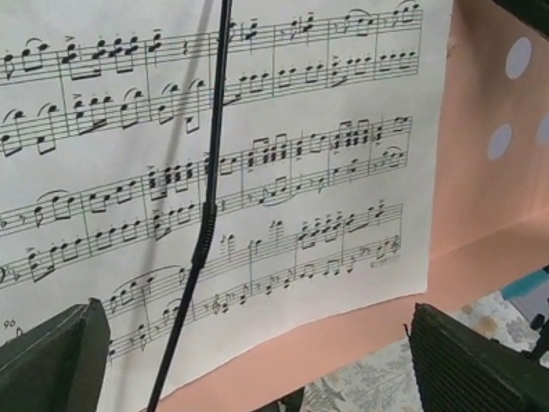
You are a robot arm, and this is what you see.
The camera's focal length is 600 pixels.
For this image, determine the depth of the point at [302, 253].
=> 246 mm
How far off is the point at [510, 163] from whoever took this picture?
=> 323 mm
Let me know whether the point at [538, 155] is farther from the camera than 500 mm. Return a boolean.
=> False
